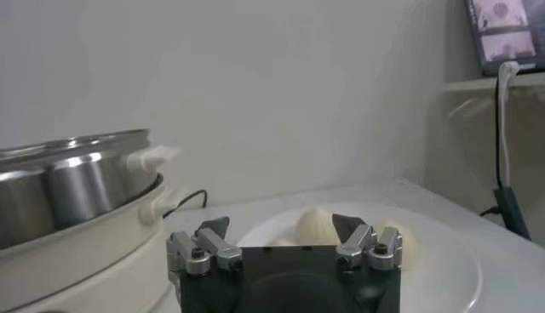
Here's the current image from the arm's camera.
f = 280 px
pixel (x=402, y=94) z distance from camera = 71.1 cm.
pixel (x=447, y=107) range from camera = 72.6 cm.
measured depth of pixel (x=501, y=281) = 33.1 cm.
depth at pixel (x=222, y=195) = 70.5 cm.
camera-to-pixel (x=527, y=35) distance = 64.1 cm.
